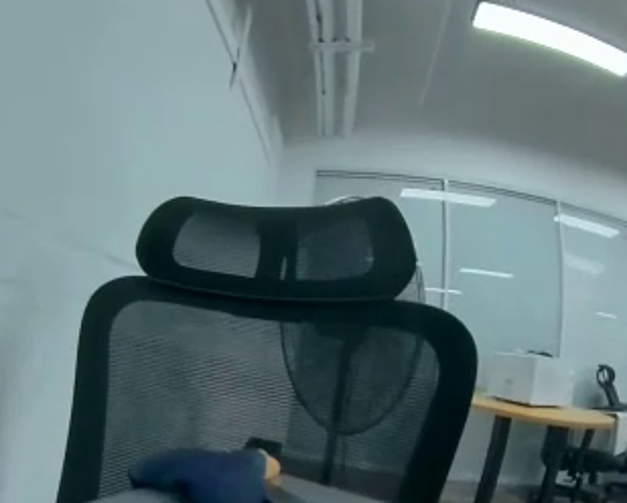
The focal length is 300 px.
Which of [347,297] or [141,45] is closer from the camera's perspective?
[347,297]

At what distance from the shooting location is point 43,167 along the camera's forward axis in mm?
386

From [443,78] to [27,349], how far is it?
10.770 feet

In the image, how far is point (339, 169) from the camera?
2524 mm

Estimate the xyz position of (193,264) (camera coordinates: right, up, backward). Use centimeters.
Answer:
(-16.2, -1.4, -40.0)

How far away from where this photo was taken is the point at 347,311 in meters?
0.383

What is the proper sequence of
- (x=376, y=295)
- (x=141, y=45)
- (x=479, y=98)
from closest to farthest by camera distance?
(x=376, y=295) → (x=141, y=45) → (x=479, y=98)

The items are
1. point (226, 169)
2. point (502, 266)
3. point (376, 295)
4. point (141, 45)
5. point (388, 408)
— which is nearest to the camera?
point (388, 408)

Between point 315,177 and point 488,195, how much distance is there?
1.371 m

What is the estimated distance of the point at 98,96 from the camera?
51.0cm

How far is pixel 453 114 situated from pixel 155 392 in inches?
118.85

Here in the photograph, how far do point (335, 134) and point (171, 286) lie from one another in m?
2.477

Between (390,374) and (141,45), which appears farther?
(141,45)

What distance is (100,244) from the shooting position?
530mm

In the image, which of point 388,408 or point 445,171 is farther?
point 445,171

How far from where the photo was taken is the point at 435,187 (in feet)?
8.148

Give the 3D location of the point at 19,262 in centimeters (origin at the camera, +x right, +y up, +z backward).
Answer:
(-43.8, 0.8, -33.3)

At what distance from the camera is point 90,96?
0.488 m

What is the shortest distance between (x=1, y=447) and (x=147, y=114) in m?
0.787

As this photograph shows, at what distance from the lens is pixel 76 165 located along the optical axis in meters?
0.460

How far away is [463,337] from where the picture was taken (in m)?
0.350

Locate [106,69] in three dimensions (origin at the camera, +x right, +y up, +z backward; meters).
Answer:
(-0.397, 0.409, -0.526)
